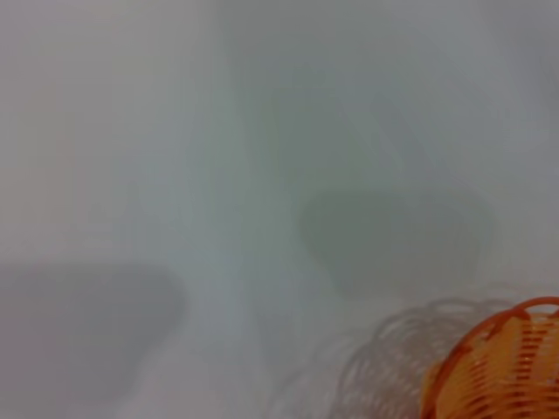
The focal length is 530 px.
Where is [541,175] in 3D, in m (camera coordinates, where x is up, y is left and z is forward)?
(0.022, -0.160, 0.320)

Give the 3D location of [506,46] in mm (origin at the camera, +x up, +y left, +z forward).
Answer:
(112, -157, 363)

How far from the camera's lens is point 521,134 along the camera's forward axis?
0.329m

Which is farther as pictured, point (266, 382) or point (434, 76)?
point (434, 76)

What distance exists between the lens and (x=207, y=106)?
0.255 metres

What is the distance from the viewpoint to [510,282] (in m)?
0.275

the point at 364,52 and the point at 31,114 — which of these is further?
the point at 364,52

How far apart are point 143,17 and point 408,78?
0.153 m

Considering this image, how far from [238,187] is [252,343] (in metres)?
0.070

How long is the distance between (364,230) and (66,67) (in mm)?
154

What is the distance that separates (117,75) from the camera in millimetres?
243

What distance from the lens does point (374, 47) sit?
31.7 cm

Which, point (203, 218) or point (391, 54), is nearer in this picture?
point (203, 218)

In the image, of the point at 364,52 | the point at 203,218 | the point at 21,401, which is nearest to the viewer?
the point at 21,401

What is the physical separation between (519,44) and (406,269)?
211 mm

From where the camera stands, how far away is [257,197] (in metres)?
0.243

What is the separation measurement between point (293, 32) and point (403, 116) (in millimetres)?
77

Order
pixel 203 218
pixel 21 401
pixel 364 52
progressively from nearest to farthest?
1. pixel 21 401
2. pixel 203 218
3. pixel 364 52

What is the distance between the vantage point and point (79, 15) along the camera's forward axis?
0.816ft

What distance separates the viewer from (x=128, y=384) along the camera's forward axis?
0.190 m

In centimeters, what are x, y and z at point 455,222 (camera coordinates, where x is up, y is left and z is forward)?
(-0.5, -9.5, 27.9)

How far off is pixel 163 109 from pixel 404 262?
13.4 cm

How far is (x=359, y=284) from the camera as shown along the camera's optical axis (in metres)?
0.243
